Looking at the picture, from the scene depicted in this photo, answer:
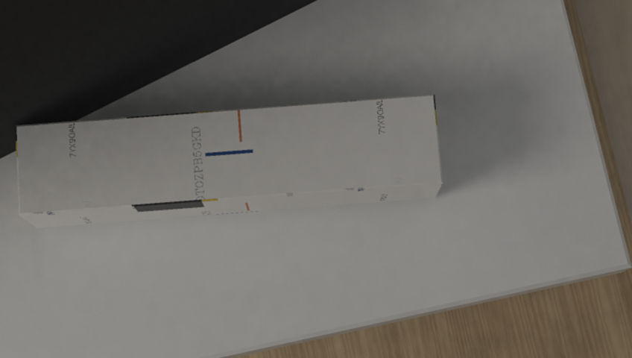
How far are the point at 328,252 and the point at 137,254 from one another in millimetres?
93

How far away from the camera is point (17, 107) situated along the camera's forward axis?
634 mm

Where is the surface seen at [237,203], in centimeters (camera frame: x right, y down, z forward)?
(-3.7, 1.1, 66.3)

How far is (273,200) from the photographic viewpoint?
2.173ft

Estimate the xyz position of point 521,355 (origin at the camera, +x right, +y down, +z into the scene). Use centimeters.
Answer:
(20.5, 17.6, 140.9)

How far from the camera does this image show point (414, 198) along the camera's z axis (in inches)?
27.24

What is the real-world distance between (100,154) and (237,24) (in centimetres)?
9.3

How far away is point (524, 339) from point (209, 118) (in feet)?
2.694

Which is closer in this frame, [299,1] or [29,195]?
[29,195]

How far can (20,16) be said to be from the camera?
53.3cm

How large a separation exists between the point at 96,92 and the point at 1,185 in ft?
0.230

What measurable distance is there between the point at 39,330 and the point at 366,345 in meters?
0.756

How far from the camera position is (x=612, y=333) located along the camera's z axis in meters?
1.413

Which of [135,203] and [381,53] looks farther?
[381,53]

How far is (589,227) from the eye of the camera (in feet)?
2.272

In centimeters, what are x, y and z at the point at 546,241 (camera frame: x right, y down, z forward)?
(11.3, 3.0, 69.1)

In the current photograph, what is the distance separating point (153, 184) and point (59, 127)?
0.052 metres

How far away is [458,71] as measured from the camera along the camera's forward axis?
0.705 m

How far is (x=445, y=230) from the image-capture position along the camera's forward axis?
69.2cm

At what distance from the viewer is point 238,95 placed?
0.703 metres

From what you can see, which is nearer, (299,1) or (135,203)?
(135,203)
